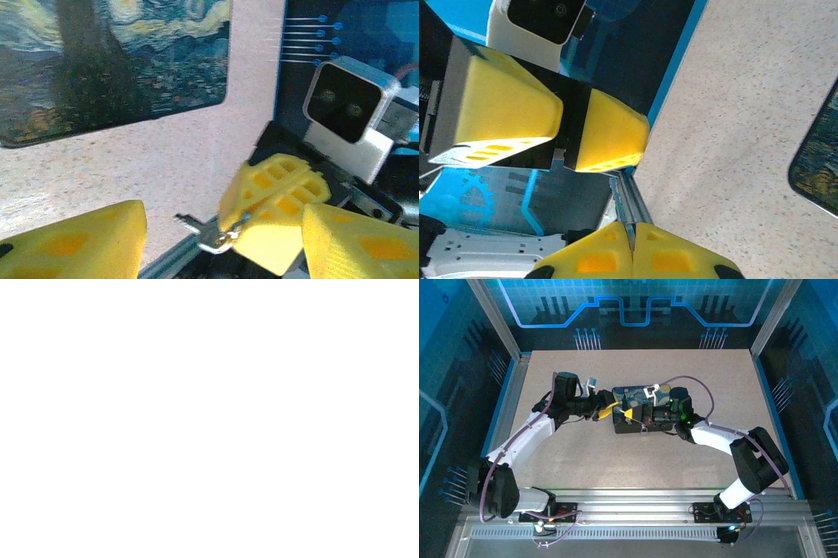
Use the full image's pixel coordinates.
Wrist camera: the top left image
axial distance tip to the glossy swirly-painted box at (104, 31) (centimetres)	12.2
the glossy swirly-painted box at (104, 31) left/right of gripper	left
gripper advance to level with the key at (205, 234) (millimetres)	32
